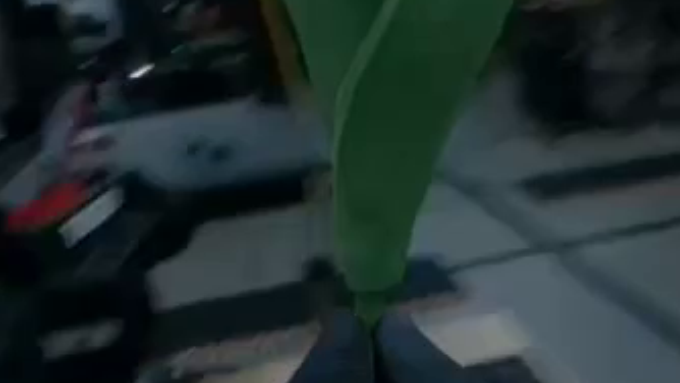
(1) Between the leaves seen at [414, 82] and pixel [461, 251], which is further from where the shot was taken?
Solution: Pixel [461, 251]
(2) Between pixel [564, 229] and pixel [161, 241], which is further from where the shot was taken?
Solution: Pixel [564, 229]
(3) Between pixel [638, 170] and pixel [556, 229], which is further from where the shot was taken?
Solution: Pixel [638, 170]
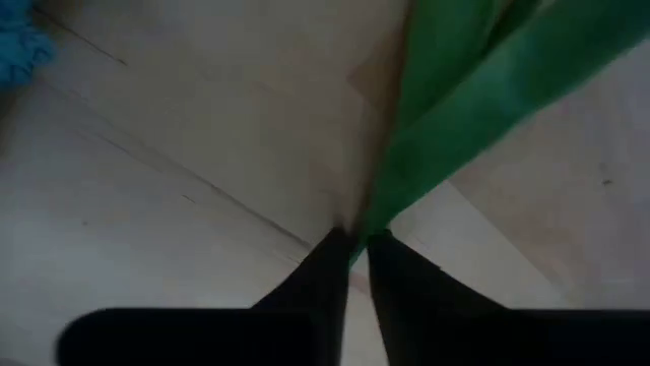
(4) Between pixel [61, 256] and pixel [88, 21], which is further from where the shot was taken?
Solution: Pixel [61, 256]
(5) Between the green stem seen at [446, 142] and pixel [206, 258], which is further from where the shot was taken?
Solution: Pixel [206, 258]
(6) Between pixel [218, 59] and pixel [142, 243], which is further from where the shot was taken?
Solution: Pixel [142, 243]
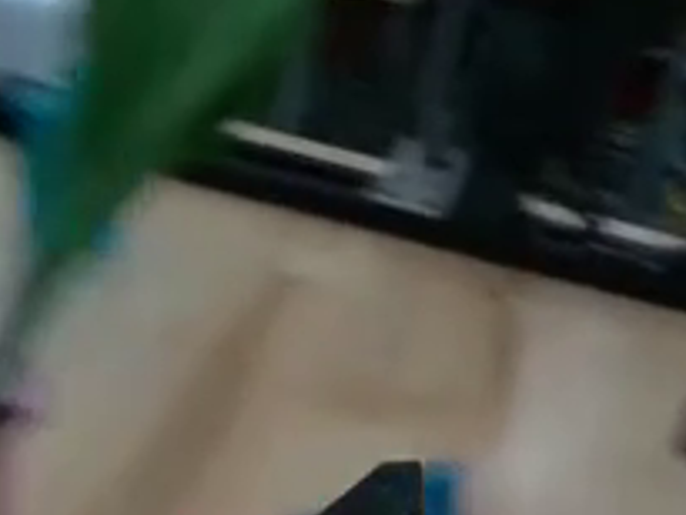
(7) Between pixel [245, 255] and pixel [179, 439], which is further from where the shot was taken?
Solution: Pixel [245, 255]
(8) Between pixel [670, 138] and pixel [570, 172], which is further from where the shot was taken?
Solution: Pixel [670, 138]
